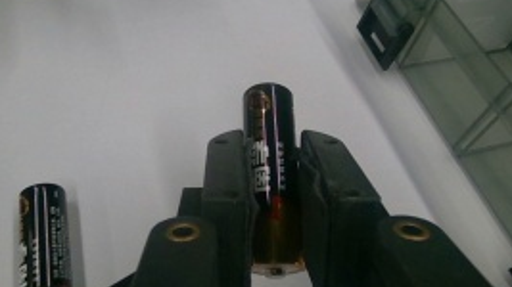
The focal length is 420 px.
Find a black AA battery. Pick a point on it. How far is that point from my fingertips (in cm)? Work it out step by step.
Where the fingertips would meet: pixel (270, 171), depth ≈ 11.2 cm
Black AA battery: pixel (45, 249), depth ≈ 12.1 cm
Ahead = object depth − fingertip depth = 12.1 − 11.2 = 0.9 cm
Right of the fingertips ≈ -6.5 cm
Down from the fingertips ≈ 2.4 cm
Total distance = √(ahead² + right² + down²) = √(0.9² + (-6.5)² + 2.4²) = 7.0 cm
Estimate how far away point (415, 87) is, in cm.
18.0
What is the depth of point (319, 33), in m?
0.201
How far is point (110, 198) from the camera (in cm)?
14.6
